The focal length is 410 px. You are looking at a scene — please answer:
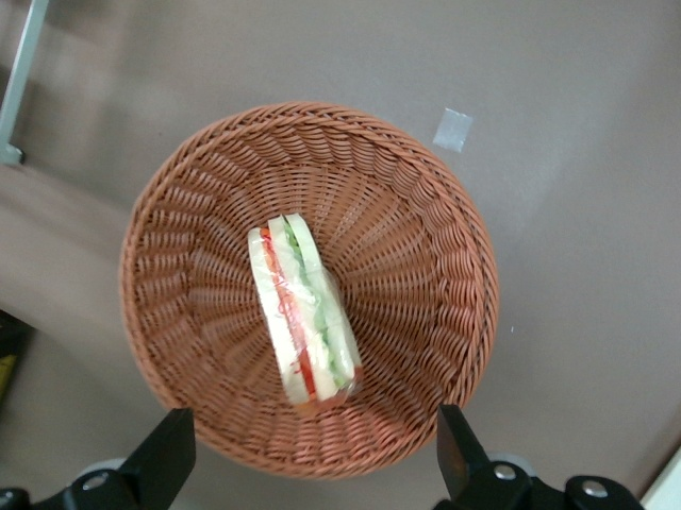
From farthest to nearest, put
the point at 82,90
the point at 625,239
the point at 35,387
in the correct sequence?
the point at 35,387
the point at 82,90
the point at 625,239

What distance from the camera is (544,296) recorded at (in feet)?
1.152

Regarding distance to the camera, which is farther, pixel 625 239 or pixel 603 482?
pixel 625 239

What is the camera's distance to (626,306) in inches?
13.62

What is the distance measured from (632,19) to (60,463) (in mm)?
656

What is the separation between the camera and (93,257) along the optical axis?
1.271ft

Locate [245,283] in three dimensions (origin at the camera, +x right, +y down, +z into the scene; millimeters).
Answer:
(-86, 19, 361)

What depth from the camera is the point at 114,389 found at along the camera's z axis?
40.4 cm

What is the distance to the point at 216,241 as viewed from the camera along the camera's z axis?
360 mm

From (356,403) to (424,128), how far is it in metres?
0.244

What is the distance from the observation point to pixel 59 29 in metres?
0.361

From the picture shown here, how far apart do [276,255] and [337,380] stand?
101 millimetres

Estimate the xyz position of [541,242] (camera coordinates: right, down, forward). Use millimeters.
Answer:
(166, -16, 345)

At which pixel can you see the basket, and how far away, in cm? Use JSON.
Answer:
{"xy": [425, 256], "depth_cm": 34.4}

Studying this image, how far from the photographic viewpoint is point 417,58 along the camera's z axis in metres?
0.335

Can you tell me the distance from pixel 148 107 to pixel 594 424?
48.3 cm

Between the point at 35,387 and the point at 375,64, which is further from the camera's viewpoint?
the point at 35,387

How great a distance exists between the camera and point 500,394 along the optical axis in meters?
0.366

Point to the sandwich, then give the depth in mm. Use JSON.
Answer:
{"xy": [302, 311], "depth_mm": 271}
